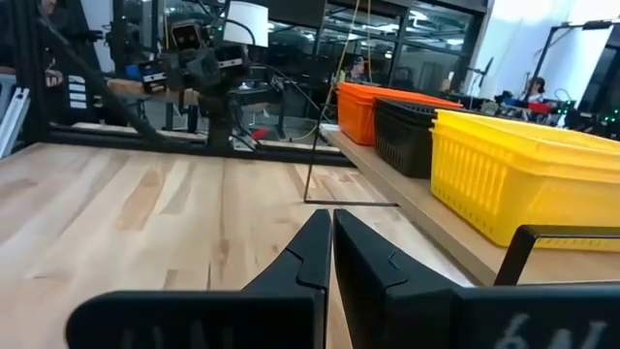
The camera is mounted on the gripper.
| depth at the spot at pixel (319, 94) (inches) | 182 |
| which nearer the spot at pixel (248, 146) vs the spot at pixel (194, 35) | spot at pixel (194, 35) |
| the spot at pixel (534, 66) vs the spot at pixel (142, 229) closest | spot at pixel (142, 229) |
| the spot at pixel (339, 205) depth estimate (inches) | 23 |
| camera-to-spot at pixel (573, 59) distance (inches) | 130 |
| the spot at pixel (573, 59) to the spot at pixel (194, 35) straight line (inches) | 165 |
